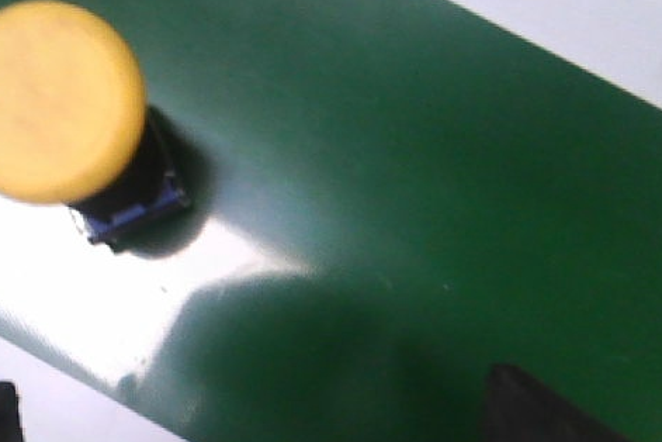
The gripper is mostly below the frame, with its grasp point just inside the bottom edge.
1. The yellow button - right of the hand or not?
no
2. Where along the depth axis is the yellow button, counting from the camera? Report lengths in mm. No need to be exact.
Somewhere near 119 millimeters.
